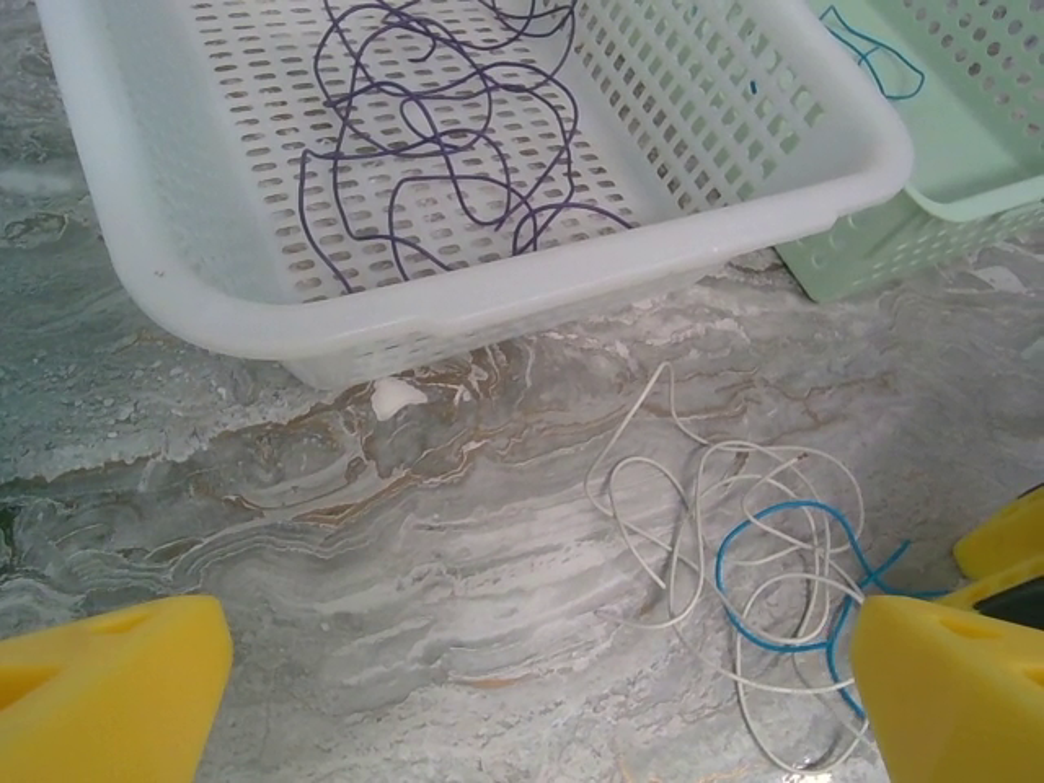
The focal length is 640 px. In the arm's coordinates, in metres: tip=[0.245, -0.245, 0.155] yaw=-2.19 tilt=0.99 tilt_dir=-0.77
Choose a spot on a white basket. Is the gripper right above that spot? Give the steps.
White basket: at (734, 131)
Going straight down, the gripper lands at: (443, 703)
Gap right in the picture: about 0.106 m
Gap up in the picture: about 0.228 m
Picture right, in the arm's axes = (cos(yaw), sin(yaw)) = (cos(-2.19), sin(-2.19)) = (-0.580, -0.814)
Picture up, in the arm's axes = (-sin(yaw), cos(yaw)) = (0.814, -0.580)
Move = gap right * picture right + gap up * picture up = 0.106 * (-0.580, -0.814) + 0.228 * (0.814, -0.580) = (0.124, -0.219) m
Target = tip + move = (0.245, -0.245) + (0.124, -0.219) = (0.369, -0.464) m
Distance to move = sqrt(0.124^2 + (-0.219)^2) = 0.252 m
Lined up (within 0.02 m)? 0.252 >= 0.02, so no
